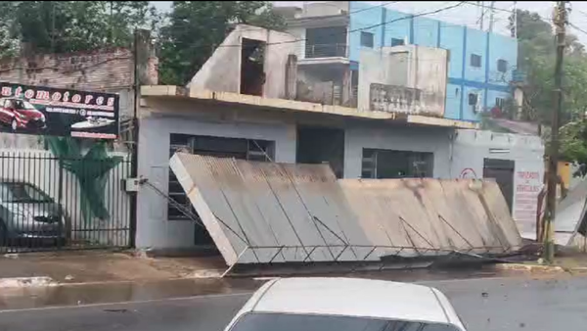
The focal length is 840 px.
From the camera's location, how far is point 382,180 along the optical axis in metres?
21.4

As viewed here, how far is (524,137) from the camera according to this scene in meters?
30.2

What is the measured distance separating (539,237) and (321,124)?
7445 mm

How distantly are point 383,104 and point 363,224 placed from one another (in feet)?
17.5

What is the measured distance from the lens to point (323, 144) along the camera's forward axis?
24594 millimetres

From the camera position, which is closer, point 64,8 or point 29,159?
point 29,159

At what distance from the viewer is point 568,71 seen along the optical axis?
77.3ft

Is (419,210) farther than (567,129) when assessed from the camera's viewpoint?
No

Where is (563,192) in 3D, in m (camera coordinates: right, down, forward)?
(8.57, 0.86, 26.59)

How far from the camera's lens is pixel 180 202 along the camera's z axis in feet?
67.2

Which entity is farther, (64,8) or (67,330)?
(64,8)

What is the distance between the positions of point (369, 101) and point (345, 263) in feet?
21.2

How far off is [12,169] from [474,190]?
1210 cm

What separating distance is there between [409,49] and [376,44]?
21.4 metres

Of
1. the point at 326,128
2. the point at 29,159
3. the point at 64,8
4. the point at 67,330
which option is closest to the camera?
the point at 67,330

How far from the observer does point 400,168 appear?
26.2m

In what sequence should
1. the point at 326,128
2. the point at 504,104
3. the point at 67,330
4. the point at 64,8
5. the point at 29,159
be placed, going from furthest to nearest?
the point at 504,104
the point at 64,8
the point at 326,128
the point at 29,159
the point at 67,330

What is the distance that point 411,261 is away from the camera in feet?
66.8

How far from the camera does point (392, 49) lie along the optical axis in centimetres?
2664

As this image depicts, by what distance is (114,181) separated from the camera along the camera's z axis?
19.6 metres

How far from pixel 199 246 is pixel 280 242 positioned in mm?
3681

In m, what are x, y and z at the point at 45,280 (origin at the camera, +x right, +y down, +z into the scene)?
(-4.45, 2.06, 14.99)

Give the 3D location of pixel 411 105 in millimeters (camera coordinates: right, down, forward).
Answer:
(3536, -1805, 25078)
